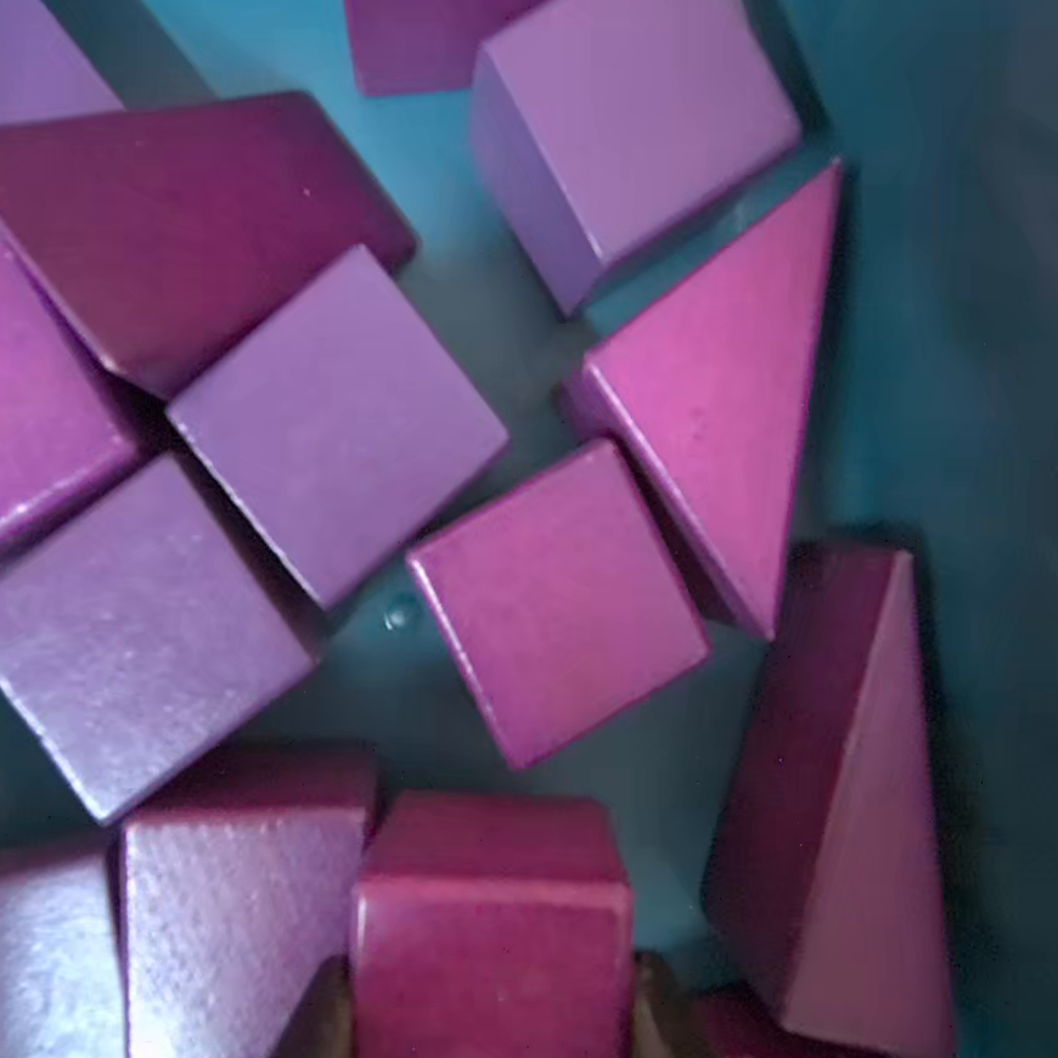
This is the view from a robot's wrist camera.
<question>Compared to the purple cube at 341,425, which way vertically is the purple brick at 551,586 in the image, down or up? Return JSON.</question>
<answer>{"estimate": "down"}</answer>
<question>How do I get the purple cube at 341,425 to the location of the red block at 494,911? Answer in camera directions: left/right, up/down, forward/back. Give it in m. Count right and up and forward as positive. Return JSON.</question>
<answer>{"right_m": 0.018, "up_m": -0.049, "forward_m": -0.016}</answer>
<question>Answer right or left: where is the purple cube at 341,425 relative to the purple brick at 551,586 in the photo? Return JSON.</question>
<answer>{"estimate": "left"}</answer>
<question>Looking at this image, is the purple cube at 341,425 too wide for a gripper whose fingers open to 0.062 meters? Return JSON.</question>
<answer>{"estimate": false}</answer>
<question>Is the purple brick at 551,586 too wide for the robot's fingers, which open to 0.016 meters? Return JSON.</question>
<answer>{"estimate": true}</answer>
